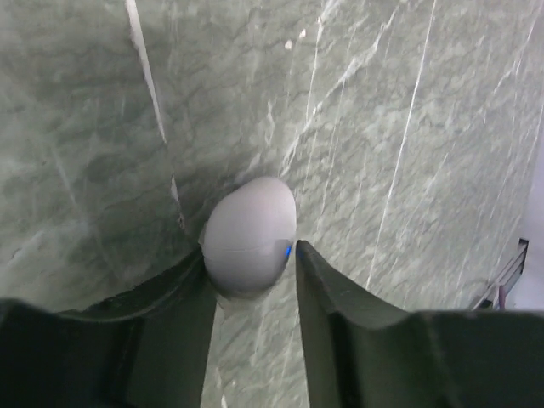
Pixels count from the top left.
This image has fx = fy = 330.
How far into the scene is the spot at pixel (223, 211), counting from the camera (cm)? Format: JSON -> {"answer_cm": 12.7}
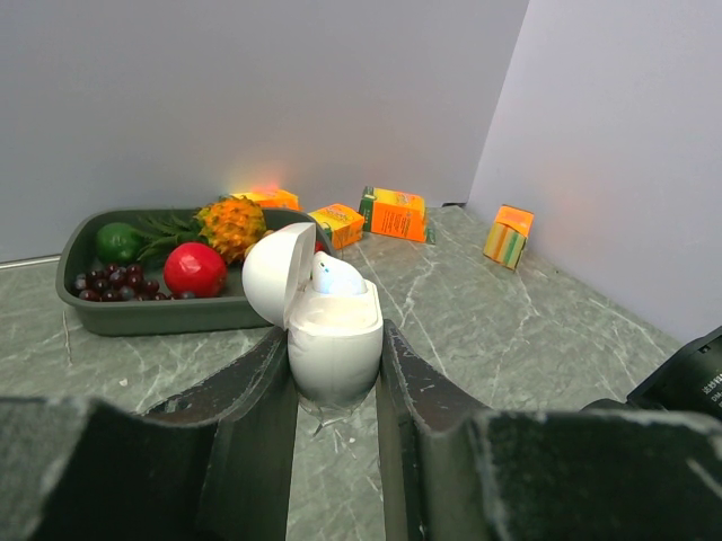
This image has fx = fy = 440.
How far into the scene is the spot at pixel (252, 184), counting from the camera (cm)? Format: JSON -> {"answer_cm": 80.2}
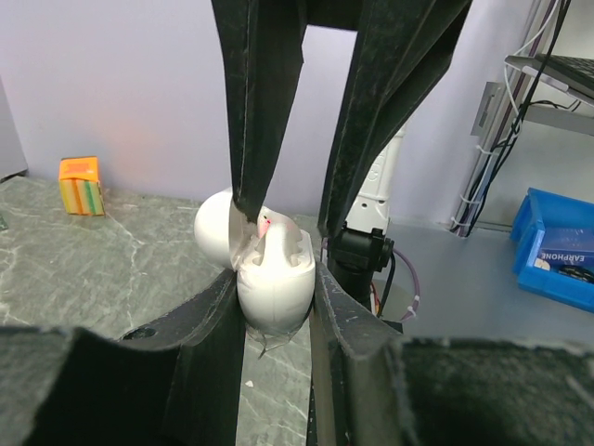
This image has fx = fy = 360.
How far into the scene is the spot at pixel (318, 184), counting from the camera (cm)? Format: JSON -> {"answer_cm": 80.4}
